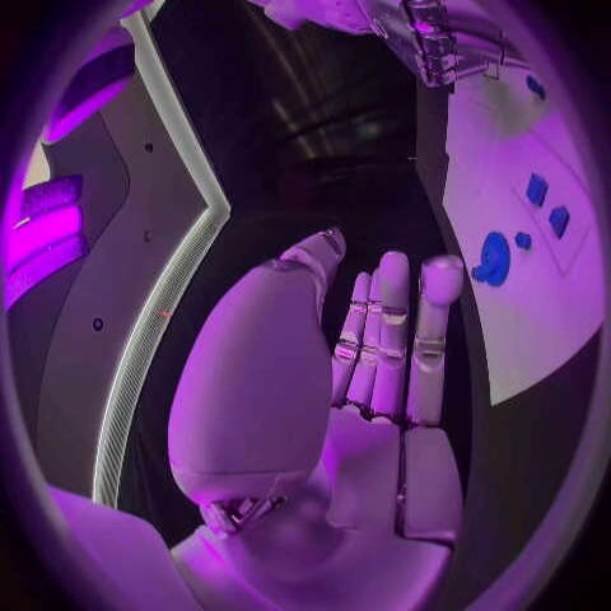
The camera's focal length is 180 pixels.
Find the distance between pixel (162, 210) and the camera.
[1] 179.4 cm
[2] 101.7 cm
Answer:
2
